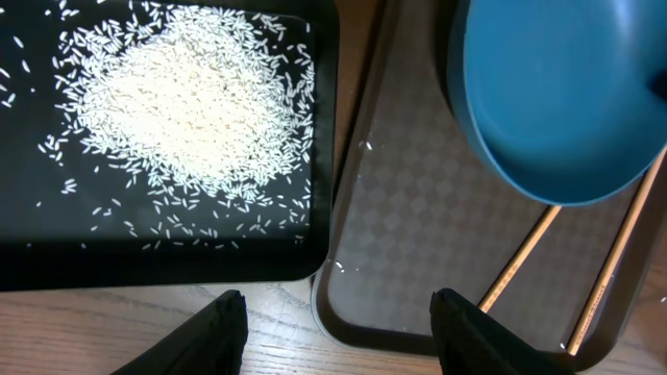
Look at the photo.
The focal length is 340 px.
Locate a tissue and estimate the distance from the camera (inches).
No tissue in this image.
Point 486,185 — depth? [inches]
11.0
Work out how far the black tray near 156,259 is from point 163,102. [inches]
4.3
